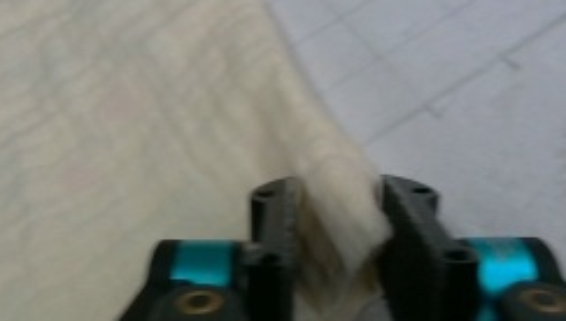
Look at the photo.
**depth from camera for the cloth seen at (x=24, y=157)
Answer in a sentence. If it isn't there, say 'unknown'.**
That's 5.8 inches.

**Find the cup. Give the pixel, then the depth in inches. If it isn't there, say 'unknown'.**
unknown

